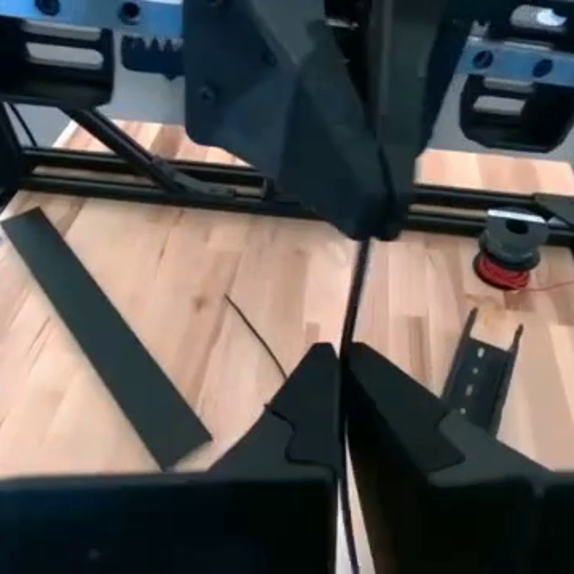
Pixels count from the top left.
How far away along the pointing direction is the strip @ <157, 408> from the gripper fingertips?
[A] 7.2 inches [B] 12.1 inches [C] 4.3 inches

[B] 12.1 inches

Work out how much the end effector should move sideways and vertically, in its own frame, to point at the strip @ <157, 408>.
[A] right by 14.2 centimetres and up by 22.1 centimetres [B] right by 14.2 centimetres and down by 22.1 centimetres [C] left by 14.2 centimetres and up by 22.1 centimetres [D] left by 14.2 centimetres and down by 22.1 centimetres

[D] left by 14.2 centimetres and down by 22.1 centimetres

